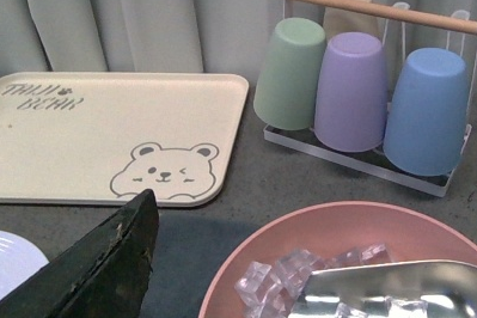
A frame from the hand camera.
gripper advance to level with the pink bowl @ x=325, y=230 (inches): 7.3
